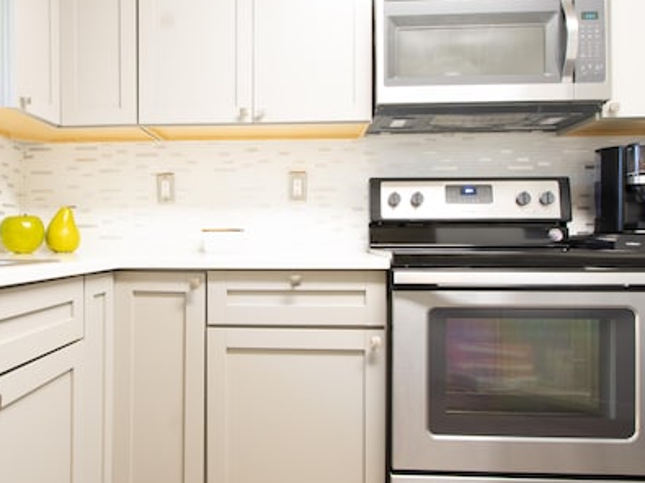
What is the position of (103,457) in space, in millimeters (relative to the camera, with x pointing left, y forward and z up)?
(681, 1503, -674)

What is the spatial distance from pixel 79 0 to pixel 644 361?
88.3 inches

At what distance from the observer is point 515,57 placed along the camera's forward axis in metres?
1.91

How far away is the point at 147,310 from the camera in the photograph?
62.8 inches

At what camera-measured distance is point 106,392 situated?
1.52 meters

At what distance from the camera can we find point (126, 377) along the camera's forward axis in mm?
1576

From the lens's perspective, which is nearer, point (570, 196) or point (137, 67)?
point (137, 67)

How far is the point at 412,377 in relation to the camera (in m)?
1.59

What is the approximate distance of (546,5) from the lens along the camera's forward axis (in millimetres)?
1881

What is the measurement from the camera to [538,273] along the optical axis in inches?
63.8

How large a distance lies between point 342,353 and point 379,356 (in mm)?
117

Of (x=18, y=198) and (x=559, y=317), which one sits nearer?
(x=559, y=317)

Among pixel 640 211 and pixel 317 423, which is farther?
pixel 640 211

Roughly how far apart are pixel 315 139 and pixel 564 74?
916 mm

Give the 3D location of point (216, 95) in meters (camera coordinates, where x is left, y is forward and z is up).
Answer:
(0.40, 1.87, 0.54)

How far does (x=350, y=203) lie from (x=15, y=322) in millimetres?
1469

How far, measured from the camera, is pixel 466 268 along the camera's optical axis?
161cm

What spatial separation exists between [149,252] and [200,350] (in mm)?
710

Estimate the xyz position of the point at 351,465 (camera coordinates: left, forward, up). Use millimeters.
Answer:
(-85, 1627, -708)

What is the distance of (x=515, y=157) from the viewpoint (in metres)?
2.28

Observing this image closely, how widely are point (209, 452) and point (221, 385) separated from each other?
22 centimetres
